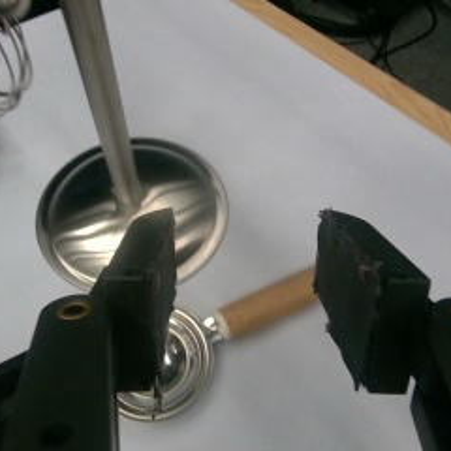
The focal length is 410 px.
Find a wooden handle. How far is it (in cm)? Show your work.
Location: (280, 299)
Opposite edges: (263, 290), (275, 317)
Apparent size = sqrt((275 - 263)^2 + (317 - 290)^2) = 30 px
True size ≈ 1.9 cm
Depth = focal length * true size / apparent size = 410 * 1.9 / 30 = 26.0 cm
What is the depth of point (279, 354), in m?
0.264
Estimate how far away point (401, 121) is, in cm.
37.7
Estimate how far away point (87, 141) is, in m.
0.361
